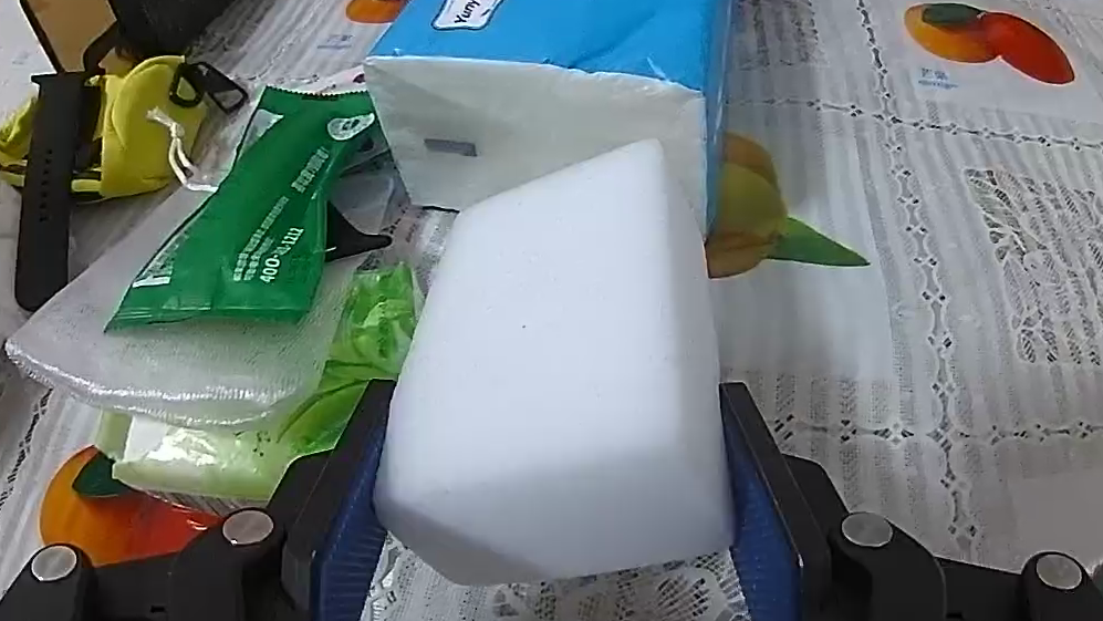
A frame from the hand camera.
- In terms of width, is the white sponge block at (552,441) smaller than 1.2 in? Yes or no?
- no
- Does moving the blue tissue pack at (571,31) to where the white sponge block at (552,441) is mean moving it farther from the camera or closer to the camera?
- closer
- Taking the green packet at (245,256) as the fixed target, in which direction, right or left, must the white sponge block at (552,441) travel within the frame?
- left
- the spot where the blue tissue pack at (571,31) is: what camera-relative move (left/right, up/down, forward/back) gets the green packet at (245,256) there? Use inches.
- right by 3.0 in, then up by 2.1 in, then forward by 0.5 in
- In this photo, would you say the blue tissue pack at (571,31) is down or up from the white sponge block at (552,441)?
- up
